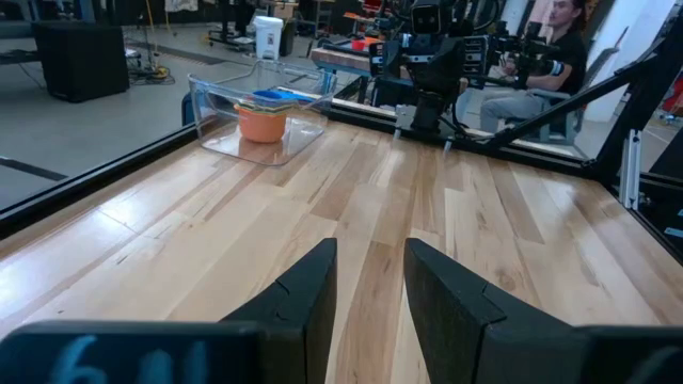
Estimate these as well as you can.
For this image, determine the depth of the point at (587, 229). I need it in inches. approx. 20 in
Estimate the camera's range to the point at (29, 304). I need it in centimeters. approx. 26 cm
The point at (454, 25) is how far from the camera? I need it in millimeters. approx. 569 mm
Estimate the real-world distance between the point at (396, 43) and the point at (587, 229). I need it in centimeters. approx. 40 cm
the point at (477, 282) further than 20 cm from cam no
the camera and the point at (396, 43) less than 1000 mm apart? yes
